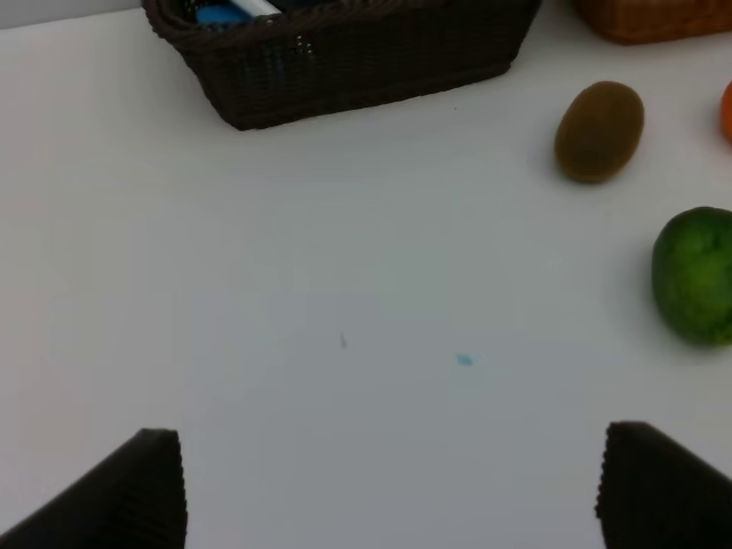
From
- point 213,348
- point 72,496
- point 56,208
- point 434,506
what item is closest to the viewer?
point 72,496

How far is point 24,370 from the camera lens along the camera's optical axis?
39.7cm

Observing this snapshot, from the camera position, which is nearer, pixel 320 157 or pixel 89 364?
pixel 89 364

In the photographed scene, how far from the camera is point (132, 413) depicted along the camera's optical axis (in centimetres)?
38.3

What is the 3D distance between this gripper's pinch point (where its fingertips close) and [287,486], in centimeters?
25.3

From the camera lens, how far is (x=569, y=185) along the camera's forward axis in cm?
49.7

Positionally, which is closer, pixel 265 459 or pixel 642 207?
pixel 265 459

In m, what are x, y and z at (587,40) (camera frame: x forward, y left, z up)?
(0.602, -0.185, 0.204)

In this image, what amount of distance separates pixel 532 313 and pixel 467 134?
16.6 centimetres

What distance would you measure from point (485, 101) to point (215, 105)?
0.686 feet

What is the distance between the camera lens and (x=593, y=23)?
0.59m

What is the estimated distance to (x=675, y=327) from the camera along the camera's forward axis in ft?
1.33

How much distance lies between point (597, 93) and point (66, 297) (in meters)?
0.37

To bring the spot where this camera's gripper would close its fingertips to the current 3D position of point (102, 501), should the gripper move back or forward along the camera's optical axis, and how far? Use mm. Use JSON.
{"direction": "back", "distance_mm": 30}

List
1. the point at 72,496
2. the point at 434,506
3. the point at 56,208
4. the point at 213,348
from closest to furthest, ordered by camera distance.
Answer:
the point at 72,496, the point at 434,506, the point at 213,348, the point at 56,208

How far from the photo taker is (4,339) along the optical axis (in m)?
0.41

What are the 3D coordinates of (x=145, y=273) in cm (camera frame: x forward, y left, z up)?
(44.0, 14.3, 0.2)

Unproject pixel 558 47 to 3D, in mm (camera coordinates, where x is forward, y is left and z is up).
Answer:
(595, -159, 196)

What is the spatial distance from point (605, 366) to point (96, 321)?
0.992 feet

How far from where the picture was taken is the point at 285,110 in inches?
20.05

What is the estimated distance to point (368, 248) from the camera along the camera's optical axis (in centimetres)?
45.8

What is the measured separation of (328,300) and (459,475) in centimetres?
13.3

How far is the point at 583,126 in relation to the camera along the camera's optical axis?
1.547 feet

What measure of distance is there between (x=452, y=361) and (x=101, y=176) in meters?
0.28

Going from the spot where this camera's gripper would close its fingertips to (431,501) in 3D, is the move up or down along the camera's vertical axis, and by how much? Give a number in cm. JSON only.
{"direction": "down", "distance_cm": 8.5}

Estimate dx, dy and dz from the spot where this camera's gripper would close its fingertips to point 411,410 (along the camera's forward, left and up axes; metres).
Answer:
(0.264, -0.018, -0.044)

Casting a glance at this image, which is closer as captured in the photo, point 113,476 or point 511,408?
point 113,476
